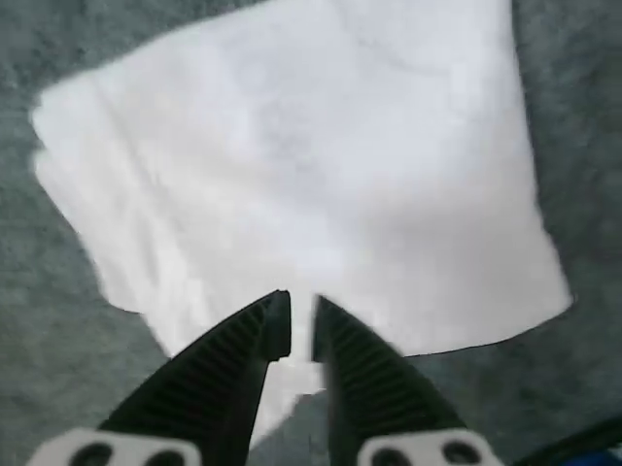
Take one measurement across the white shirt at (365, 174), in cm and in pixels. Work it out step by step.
Actual span ~ 18.9 cm
Edges: (76, 234), (529, 141)
Span in the image = sqrt((529 - 76)**2 + (234 - 141)**2) = 462 px
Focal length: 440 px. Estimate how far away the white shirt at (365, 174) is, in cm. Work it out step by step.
Distance = focal length * actual span / span in the image = 440 * 18.9 / 462 = 18.0 cm
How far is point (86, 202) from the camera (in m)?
0.177
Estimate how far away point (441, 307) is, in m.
0.201
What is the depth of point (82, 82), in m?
0.163
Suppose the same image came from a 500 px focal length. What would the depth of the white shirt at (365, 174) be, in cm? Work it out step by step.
Distance = focal length * actual span / span in the image = 500 * 18.9 / 462 = 20.5 cm
